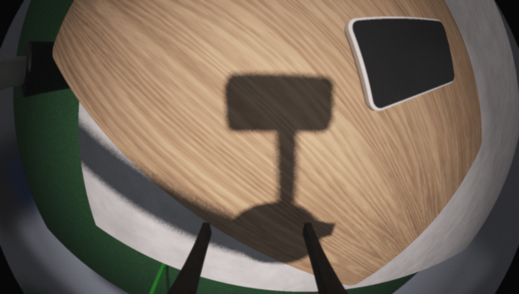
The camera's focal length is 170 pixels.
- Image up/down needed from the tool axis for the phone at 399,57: Up
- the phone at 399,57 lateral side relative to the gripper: Right
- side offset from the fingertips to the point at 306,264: Right: 5.8 centimeters
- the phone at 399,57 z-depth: 8.7 centimeters
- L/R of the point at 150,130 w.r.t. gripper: Left
